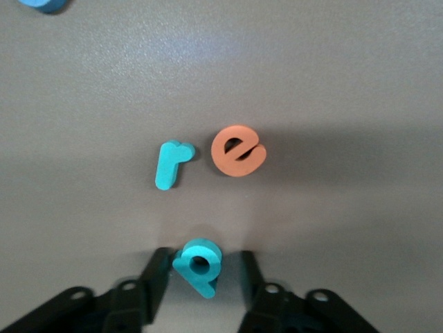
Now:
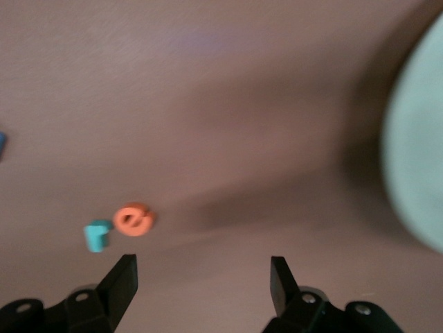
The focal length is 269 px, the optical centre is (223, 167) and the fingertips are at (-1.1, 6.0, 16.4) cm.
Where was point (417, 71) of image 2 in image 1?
out of view
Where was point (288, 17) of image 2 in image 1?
out of view
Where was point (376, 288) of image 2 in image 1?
out of view
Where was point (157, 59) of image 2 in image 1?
out of view
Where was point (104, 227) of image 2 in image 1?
[189, 151]
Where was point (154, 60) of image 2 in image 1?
out of view
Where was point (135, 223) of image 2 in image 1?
[241, 154]
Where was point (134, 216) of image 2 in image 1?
[242, 143]
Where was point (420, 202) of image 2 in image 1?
out of view
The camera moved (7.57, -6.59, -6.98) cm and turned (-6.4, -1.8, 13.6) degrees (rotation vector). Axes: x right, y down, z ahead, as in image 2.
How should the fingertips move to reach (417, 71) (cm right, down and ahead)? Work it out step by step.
In image 1: out of view, so can't triangulate
Depth: about 15.7 cm
Right of the camera: about 11.5 cm
Down from the camera: about -5.7 cm
Offset = (right, down, depth) - fingertips = (11.5, -5.7, 15.7) - (-1.1, 6.0, 16.4) = (12.6, -11.7, -0.7) cm
Between the fingers? no
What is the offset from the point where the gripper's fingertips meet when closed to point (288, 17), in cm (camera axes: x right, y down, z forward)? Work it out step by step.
In image 1: out of view, so can't triangulate
Depth: about 16.0 cm
Right of the camera = (x - centre x) * depth / focal length = (288 - 223) * 16.0 / 269 = 3.9 cm
Down from the camera = (y - centre y) * depth / focal length = (17 - 167) * 16.0 / 269 = -8.9 cm
Offset = (right, down, depth) - fingertips = (3.9, -8.9, 16.0) - (-1.1, 6.0, 16.4) = (5.0, -14.9, -0.4) cm
Between the fingers? no
